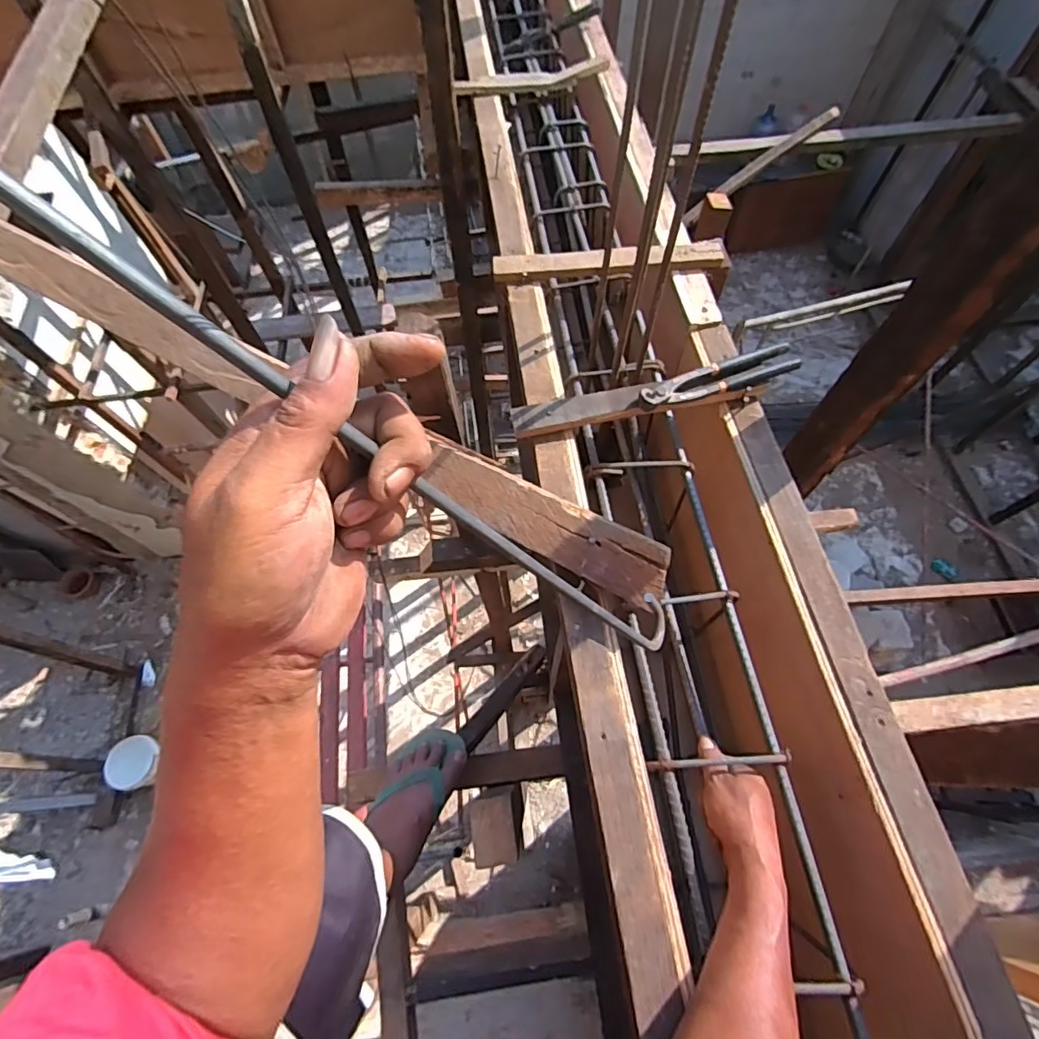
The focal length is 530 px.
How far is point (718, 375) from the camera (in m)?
0.66
